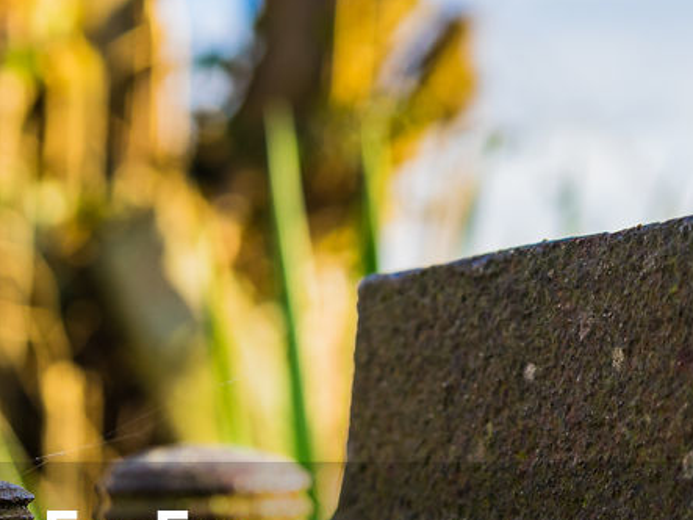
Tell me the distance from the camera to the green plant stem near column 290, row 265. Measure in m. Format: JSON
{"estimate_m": 0.675}
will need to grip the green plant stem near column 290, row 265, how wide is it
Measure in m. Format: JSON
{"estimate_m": 0.009}
